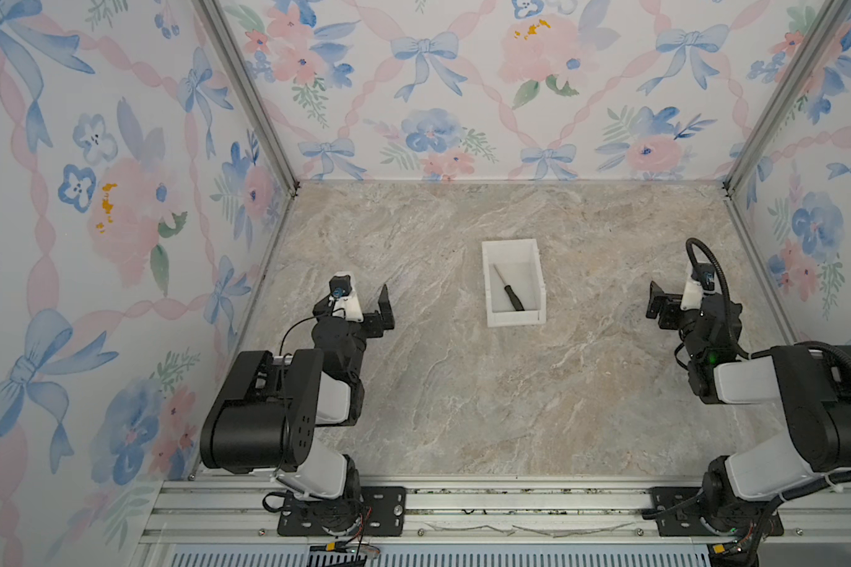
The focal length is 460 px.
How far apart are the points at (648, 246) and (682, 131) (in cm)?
30.0
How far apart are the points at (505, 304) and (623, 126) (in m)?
0.52
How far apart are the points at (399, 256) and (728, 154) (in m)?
0.87
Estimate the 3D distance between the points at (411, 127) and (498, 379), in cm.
62.6
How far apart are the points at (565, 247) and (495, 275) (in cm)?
18.7
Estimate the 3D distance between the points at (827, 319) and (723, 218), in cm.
32.4
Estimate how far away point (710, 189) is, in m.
1.22
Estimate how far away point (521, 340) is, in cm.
95.4
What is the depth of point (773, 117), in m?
1.06
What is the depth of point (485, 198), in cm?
119.9
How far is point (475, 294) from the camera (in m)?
1.02
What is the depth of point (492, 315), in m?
0.93
